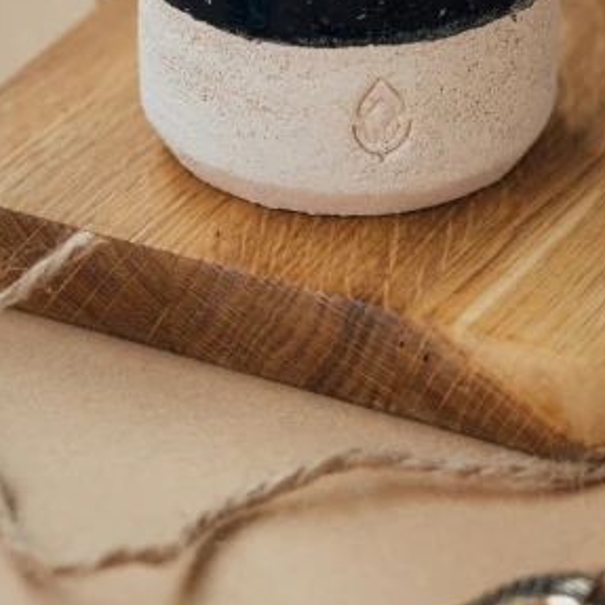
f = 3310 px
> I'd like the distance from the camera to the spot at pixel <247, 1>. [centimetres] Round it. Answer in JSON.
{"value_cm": 61}
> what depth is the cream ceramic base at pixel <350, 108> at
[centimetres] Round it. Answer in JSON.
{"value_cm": 61}
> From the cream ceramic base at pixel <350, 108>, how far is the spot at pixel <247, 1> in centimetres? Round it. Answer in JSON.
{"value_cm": 3}
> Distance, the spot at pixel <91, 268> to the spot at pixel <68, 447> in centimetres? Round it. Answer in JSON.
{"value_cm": 4}
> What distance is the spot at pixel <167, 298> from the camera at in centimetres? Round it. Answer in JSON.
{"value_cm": 62}
